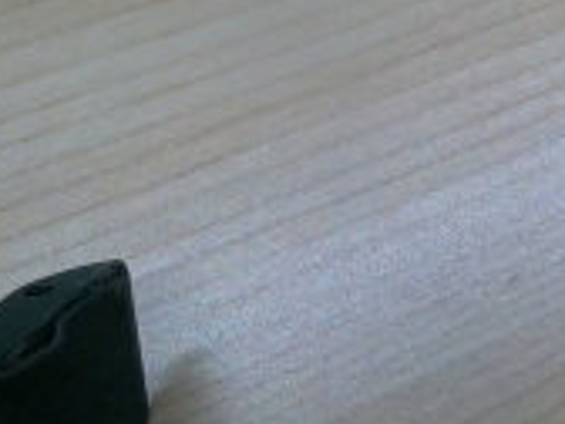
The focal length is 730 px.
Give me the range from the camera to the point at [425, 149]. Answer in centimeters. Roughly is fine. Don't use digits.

eleven centimetres

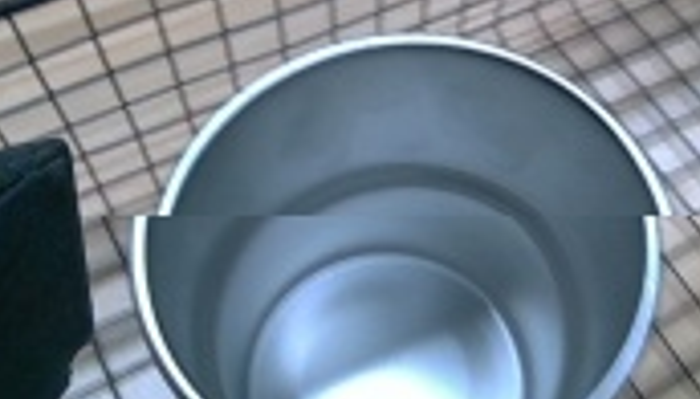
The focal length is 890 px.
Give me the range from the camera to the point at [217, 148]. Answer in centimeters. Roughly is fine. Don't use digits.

fifteen centimetres

